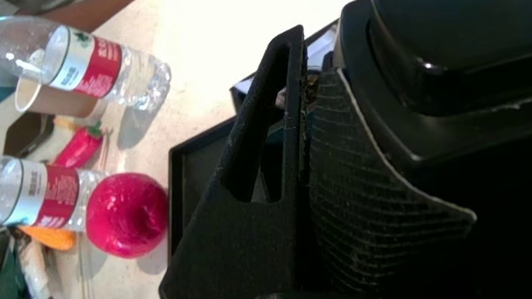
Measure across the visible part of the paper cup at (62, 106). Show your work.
Actual span ≈ 9.7 cm
Opposite edges: (14, 93), (92, 114)
Span in pixels = √((92 − 14)² + (114 − 93)²) = 81 px
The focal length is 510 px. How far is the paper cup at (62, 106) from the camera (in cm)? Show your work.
Distance from the camera = focal length × actual span ÷ span in pixels = 510 × 9.7 ÷ 81 = 61.1 cm
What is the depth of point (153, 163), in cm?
55.5
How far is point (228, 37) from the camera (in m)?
0.523
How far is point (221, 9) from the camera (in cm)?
54.6
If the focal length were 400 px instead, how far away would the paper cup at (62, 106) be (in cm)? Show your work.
Distance from the camera = focal length × actual span ÷ span in pixels = 400 × 9.7 ÷ 81 = 47.9 cm
